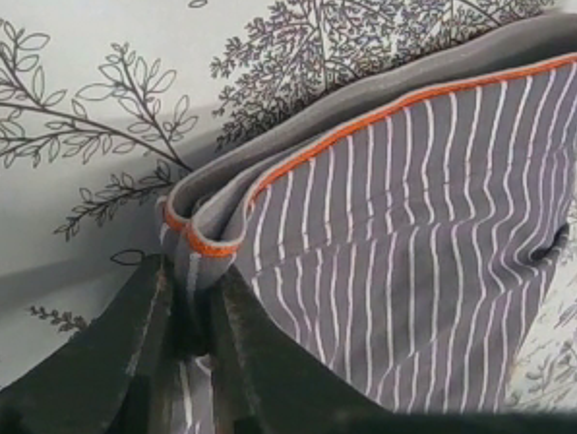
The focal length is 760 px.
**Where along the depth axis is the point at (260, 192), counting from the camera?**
roughly 15.8 cm

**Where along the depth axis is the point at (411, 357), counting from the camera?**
roughly 23.2 cm

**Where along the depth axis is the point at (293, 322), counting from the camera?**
roughly 19.3 cm

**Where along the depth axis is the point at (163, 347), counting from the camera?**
roughly 12.1 cm

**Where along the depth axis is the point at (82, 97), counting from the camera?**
roughly 12.5 cm

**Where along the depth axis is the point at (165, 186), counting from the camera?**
roughly 15.1 cm

